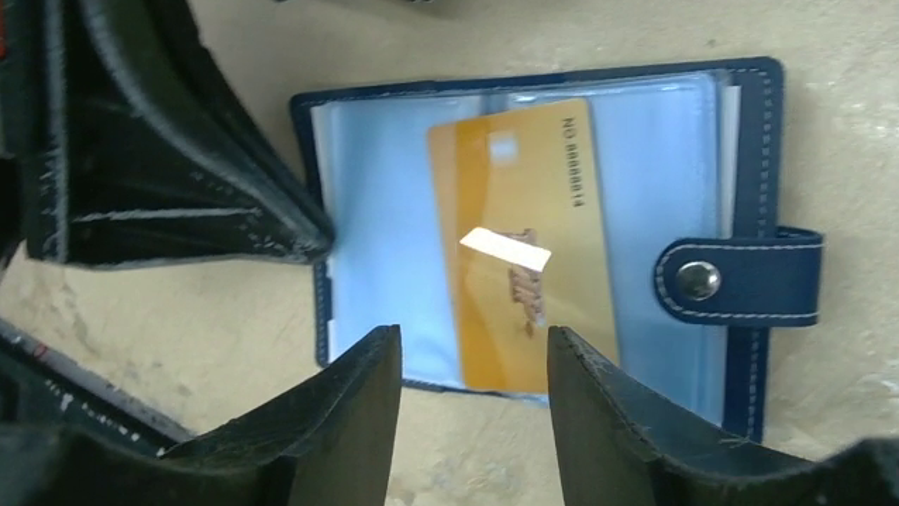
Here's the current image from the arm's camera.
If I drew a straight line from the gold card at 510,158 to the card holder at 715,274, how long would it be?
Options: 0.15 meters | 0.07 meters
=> 0.07 meters
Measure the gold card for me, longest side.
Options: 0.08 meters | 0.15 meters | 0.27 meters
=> 0.08 meters
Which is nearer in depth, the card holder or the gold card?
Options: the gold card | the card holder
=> the card holder
